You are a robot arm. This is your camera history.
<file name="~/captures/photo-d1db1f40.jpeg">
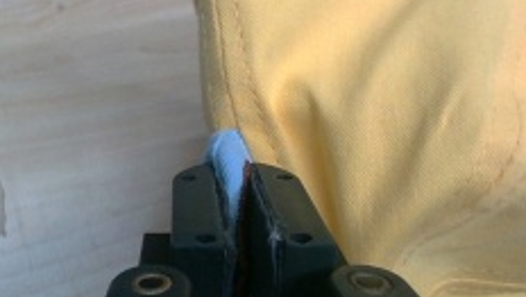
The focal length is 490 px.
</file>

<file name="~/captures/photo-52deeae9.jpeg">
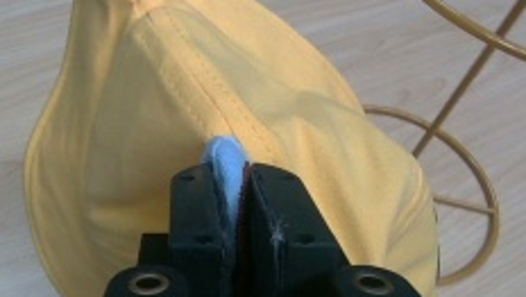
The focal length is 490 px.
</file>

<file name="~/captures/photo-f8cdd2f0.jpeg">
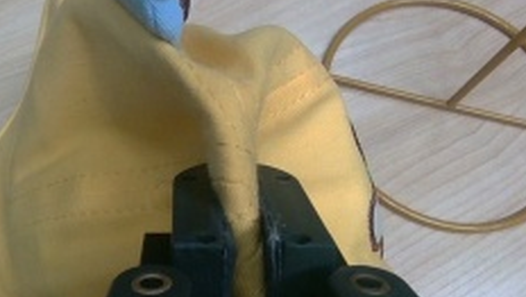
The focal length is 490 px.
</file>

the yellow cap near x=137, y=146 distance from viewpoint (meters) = 0.132
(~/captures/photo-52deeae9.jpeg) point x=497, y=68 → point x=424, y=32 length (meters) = 0.074
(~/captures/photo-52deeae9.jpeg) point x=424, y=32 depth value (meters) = 0.520
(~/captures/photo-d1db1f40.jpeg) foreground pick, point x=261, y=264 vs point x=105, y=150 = point x=261, y=264
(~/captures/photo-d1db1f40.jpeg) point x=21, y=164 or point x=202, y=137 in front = point x=21, y=164
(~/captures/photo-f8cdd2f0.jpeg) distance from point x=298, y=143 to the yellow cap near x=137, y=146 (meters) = 0.048
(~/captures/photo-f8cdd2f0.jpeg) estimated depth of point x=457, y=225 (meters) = 0.294
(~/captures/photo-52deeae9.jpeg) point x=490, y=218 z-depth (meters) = 0.388
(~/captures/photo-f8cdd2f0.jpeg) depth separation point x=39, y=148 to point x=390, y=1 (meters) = 0.206
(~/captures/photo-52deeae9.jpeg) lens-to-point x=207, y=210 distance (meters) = 0.090
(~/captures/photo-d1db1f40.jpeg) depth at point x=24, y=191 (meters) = 0.224
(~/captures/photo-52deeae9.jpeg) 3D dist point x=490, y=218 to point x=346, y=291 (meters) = 0.353
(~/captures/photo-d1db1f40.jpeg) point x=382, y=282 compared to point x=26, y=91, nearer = point x=382, y=282
